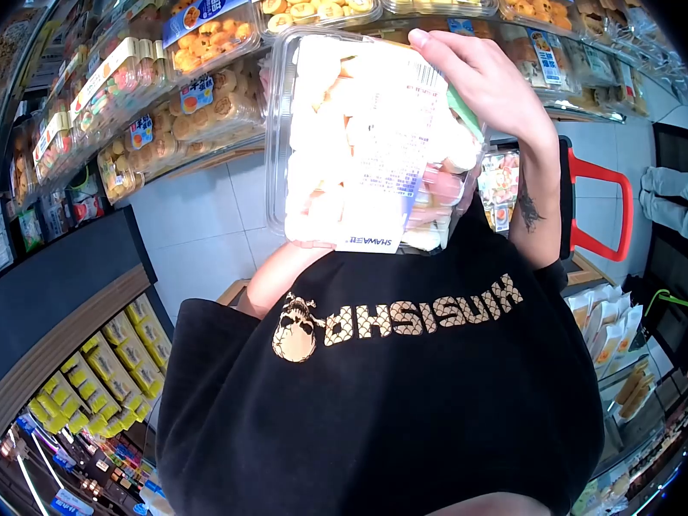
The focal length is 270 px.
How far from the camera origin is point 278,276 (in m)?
0.314

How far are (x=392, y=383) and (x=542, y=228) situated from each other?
216 millimetres

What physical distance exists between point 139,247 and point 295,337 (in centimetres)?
192.2

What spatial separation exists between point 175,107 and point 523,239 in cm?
76.2

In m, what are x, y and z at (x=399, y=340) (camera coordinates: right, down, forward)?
(0.046, 0.068, 0.206)

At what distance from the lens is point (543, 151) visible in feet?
0.489

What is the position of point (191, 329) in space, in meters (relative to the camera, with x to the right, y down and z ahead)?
(-0.162, 0.077, 0.241)

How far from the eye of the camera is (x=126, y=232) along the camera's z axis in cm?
135.8

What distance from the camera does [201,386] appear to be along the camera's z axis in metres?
0.193

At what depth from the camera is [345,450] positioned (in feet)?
0.450

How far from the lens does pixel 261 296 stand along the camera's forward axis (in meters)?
0.318

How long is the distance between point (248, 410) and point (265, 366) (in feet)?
0.137

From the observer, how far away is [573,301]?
2.218 ft

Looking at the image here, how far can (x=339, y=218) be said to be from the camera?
0.772 ft

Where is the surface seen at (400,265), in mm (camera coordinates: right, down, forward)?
(59, 8, 270)

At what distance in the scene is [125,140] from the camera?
54.3cm

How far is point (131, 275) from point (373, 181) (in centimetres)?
194.3

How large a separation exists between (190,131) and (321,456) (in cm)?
69.3
